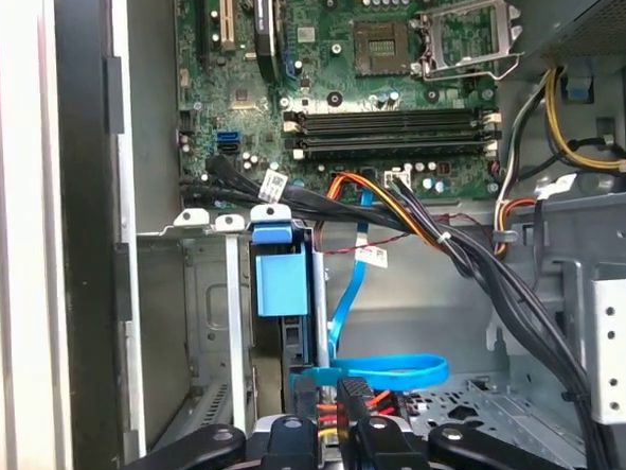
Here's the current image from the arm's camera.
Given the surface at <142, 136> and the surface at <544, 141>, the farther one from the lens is the surface at <544, 141>.
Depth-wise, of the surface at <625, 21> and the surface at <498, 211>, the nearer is the surface at <625, 21>.
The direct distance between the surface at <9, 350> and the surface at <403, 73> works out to 30 centimeters.
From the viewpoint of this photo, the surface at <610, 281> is 18 centimeters away.
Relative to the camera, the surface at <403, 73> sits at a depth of 32 centimeters.
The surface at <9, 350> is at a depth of 16 centimeters.
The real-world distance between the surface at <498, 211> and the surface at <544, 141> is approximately 8 centimeters.
